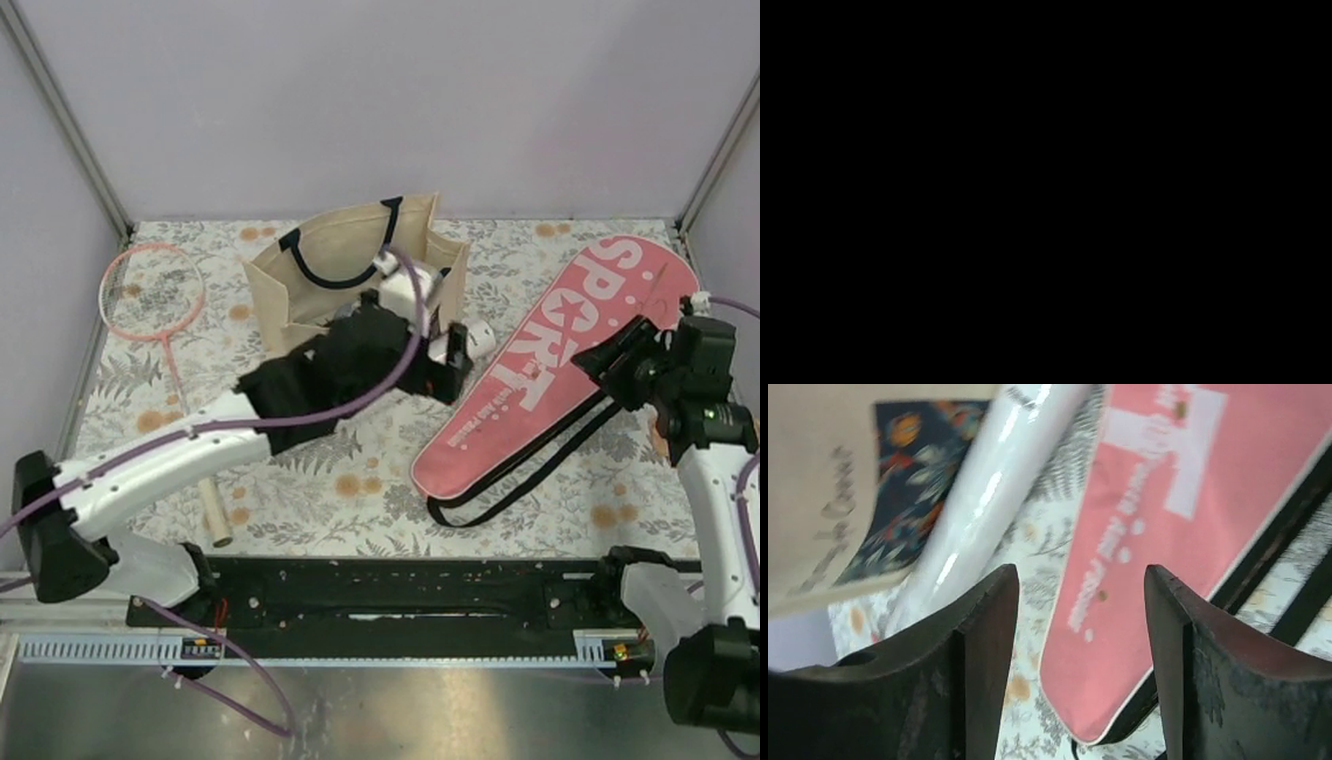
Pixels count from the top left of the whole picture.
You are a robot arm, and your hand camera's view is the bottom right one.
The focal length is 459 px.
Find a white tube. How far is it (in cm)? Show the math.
Position in the image: (998, 465)
Edges: (956, 481), (1017, 512)
Apparent size = sqrt((1017 - 956)**2 + (512 - 481)**2) = 68 px
True size ~ 6.1 cm
Depth = focal length * true size / apparent size = 459 * 6.1 / 68 = 41.2 cm
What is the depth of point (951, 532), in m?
0.430
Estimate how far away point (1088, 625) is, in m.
0.367
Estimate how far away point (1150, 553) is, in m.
0.321
